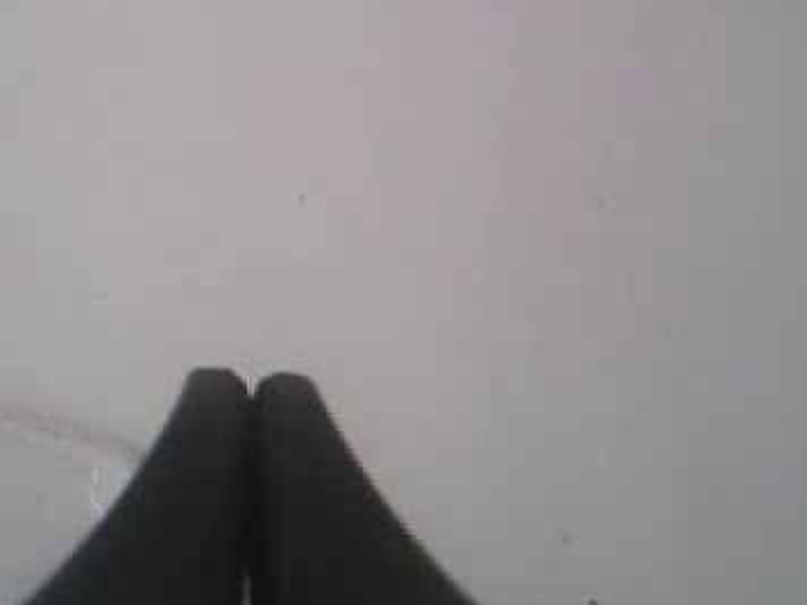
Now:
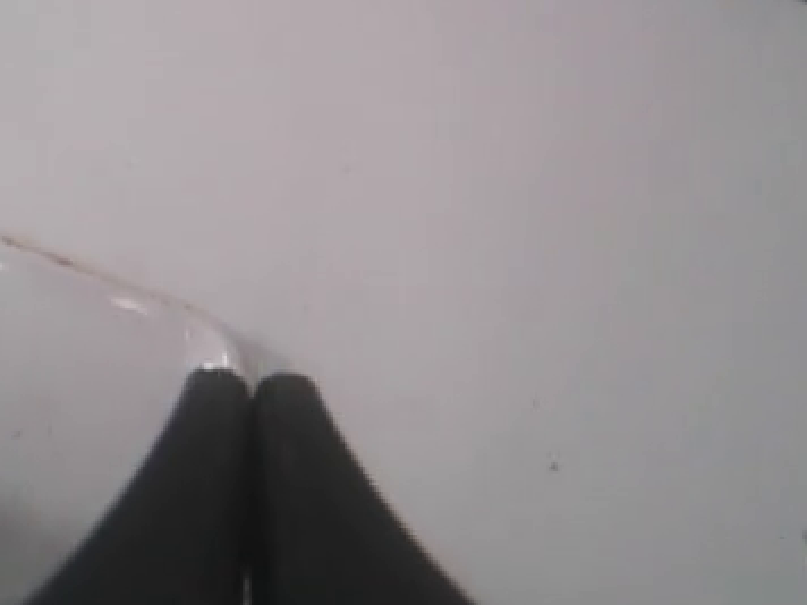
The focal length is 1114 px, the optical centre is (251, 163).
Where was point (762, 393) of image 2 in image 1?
out of view
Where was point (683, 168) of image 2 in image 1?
[725, 148]
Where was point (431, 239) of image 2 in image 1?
[407, 286]
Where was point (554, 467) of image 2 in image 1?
out of view
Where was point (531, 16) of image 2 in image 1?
out of view
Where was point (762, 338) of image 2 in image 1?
out of view
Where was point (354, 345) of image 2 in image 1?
hidden
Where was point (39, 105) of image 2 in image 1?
out of view
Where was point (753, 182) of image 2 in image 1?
out of view
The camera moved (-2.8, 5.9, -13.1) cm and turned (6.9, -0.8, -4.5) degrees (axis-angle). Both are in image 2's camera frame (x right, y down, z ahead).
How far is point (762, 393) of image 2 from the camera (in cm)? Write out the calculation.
Match in image 1: out of view, so can't triangulate
Depth: about 48.1 cm
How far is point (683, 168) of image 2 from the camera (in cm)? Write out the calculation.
Match in image 1: (725, 148)
Lens distortion: small
Corrected for the turn = (725, 148) rotated by (-6.9, 0.8, 4.5) degrees = (742, 321)
Disparity in y = 321 - 168 = 153 px
Pixels from centre = 321 - 163 = 158 px
Depth = (focal length * move down - pixels from centre * move ahead) / disparity = (1114 * 5.9 - 158 * (-13.1)) / 153 = (6572.6 - (-2069.8)) / 153 = 8642.4 / 153 = 56.5 cm
